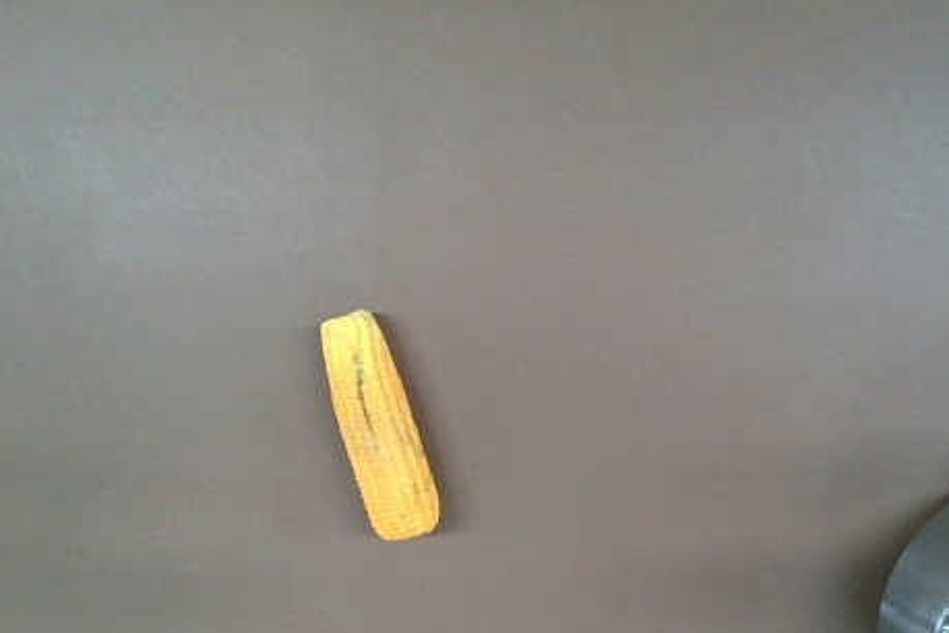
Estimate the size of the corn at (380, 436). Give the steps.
Actual size: about 14.9 cm
Edges: (342, 318), (413, 536)
Apparent size = sqrt((413 - 342)^2 + (536 - 318)^2) = 229 px
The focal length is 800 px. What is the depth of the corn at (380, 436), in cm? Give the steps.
Distance from the camera = focal length * actual size / apparent size = 800 * 14.9 / 229 = 52.1 cm
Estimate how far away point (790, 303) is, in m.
0.54
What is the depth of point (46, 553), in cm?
58.1
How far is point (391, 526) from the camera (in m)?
0.53
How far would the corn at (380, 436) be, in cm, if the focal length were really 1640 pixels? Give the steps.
Distance from the camera = focal length * actual size / apparent size = 1640 * 14.9 / 229 = 106.7 cm
